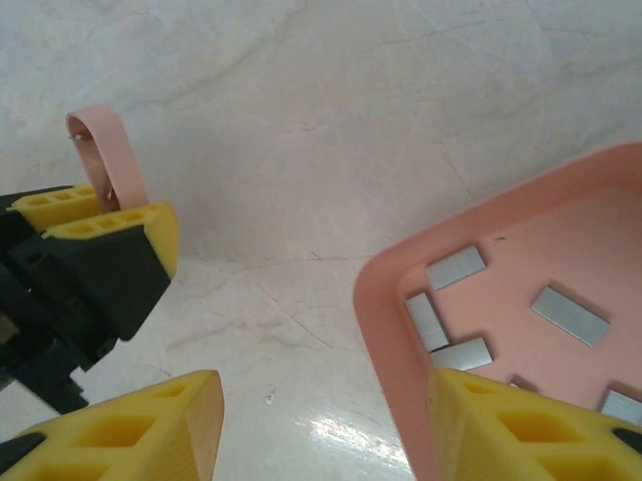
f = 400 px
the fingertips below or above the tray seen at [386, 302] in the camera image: below
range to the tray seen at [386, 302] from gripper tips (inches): 4.2
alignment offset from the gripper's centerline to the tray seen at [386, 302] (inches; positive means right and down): [1.3, 1.6]
